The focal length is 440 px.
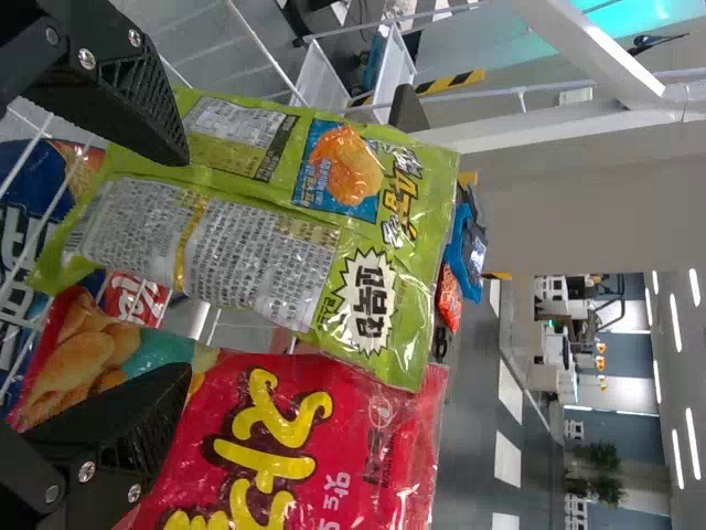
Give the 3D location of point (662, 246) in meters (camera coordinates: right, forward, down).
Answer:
(1.261, 1.785, -0.065)

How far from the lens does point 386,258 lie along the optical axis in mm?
236

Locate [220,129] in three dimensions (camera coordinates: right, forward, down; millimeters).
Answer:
(-81, 256, -79)

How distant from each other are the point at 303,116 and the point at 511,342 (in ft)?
19.61

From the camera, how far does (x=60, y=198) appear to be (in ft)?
0.94

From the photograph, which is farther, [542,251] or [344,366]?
[542,251]

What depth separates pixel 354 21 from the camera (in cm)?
264.0

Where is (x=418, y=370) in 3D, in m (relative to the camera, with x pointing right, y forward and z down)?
(0.031, 0.225, 0.056)

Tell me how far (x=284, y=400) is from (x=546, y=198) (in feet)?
5.71

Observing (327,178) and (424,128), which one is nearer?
(327,178)

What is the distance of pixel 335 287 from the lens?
22.1 centimetres

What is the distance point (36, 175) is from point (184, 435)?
0.703 feet

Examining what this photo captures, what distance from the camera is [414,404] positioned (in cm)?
21.8

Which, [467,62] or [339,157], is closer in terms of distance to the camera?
[339,157]

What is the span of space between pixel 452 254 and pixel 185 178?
1.21m

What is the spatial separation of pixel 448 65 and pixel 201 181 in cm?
228.2

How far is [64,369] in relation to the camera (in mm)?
207

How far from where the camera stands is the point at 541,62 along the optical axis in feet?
5.98

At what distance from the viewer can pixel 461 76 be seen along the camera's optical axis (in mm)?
2049

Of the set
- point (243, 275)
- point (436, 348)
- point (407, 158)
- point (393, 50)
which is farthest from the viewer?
point (393, 50)

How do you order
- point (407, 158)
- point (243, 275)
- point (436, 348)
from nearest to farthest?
point (243, 275)
point (407, 158)
point (436, 348)

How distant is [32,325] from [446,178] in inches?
10.81

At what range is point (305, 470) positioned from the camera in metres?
0.19
